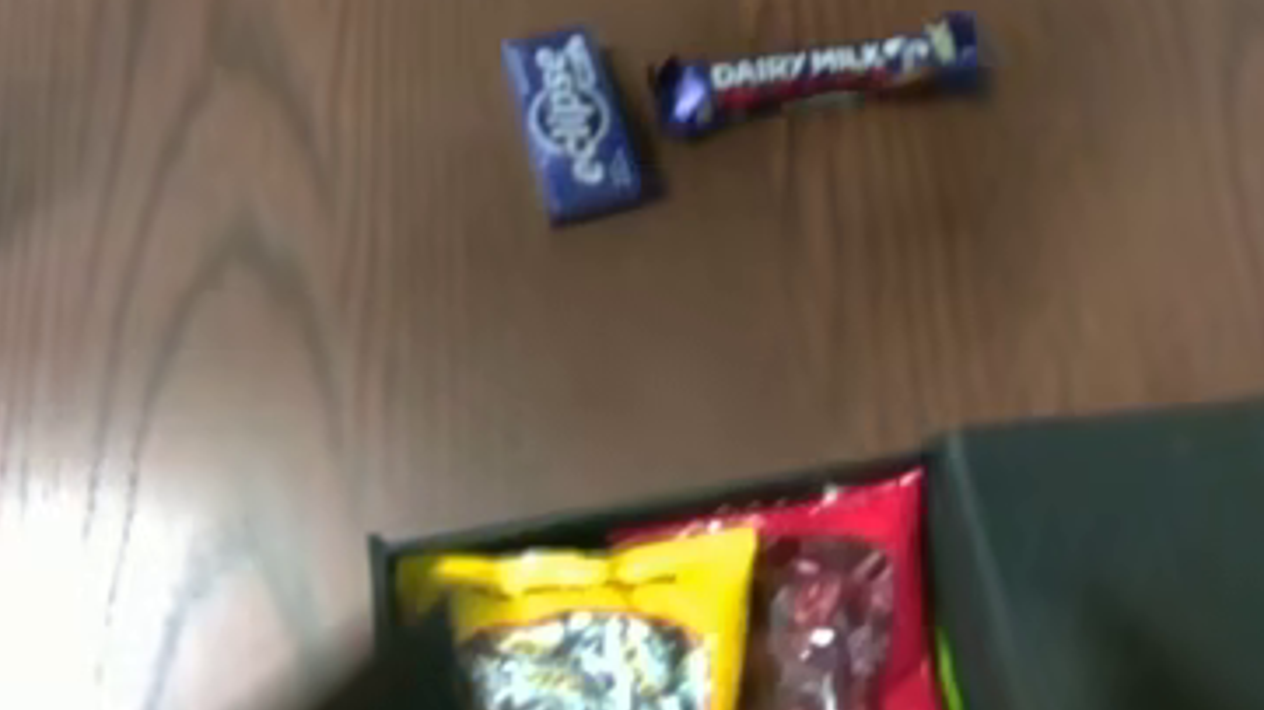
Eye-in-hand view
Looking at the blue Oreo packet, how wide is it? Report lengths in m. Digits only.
0.040
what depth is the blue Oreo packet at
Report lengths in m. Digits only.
0.446
